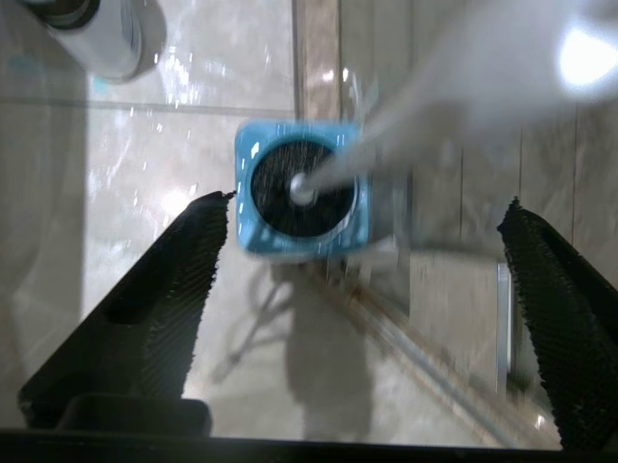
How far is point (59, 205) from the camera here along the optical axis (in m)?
0.45

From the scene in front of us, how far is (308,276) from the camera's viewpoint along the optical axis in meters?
0.51

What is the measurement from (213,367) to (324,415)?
0.493 ft

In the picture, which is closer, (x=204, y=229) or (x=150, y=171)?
(x=204, y=229)

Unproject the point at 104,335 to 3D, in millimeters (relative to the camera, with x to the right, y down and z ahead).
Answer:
(-36, 18, 74)

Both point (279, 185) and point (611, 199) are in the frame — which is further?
point (611, 199)

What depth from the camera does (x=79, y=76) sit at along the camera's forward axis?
17.46 inches

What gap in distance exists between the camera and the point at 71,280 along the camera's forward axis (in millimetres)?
458

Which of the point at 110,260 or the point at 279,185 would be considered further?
the point at 110,260

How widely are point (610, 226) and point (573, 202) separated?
0.234 ft

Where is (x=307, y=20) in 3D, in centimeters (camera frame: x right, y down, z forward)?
(-0.1, -22.2, 43.4)

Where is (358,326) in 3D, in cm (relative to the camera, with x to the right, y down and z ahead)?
(6.2, 11.9, 51.6)

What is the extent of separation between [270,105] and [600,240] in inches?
18.70

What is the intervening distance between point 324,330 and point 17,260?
1.133 feet

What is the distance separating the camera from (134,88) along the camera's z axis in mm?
453

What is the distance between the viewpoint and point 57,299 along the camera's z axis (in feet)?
1.50

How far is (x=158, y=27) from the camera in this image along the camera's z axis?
453 mm

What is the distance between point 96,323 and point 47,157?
44.7cm

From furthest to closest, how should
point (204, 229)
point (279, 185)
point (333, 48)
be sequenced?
1. point (333, 48)
2. point (279, 185)
3. point (204, 229)

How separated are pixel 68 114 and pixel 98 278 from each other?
17.7 centimetres

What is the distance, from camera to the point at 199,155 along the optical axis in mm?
471

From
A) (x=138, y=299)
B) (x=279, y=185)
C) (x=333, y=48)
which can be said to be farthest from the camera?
(x=333, y=48)

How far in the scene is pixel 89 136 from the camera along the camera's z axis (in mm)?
450
